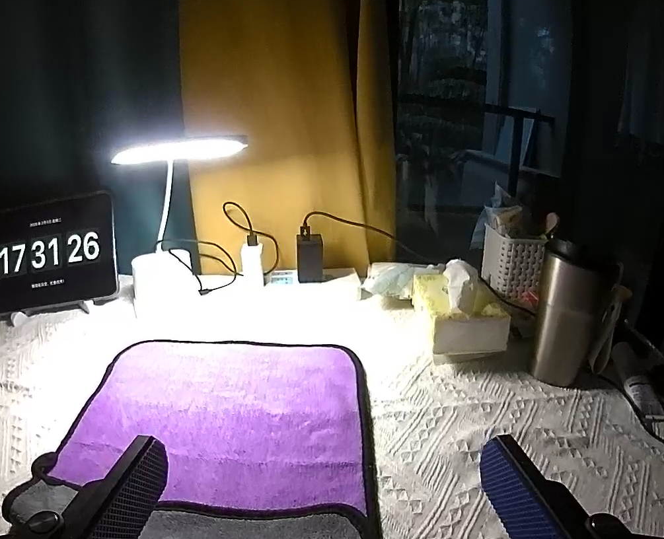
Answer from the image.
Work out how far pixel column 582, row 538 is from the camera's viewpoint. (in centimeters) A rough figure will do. Somewhere near 6 centimeters.
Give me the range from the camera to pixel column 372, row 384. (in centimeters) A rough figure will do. The depth is 43 centimeters.
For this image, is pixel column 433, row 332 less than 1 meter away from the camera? yes
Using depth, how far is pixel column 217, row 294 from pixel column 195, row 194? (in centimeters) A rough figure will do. Straight line: 17 centimeters.
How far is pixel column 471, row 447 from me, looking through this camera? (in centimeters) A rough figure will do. Looks like 33 centimeters.
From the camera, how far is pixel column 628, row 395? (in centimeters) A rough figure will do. 36 centimeters, roughly.
